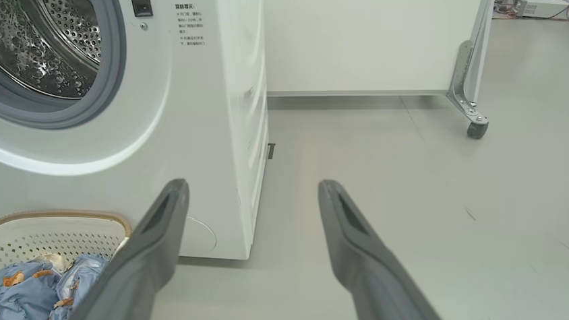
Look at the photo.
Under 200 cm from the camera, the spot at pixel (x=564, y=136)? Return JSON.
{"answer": true}
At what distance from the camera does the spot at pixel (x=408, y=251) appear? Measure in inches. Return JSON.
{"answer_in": 25.1}
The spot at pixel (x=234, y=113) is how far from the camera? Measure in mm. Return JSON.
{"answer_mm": 441}
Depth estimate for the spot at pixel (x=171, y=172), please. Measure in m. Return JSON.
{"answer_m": 0.473}
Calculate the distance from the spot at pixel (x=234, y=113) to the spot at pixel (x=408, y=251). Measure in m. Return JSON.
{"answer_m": 0.427}
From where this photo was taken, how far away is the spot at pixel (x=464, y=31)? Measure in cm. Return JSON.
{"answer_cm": 98.8}
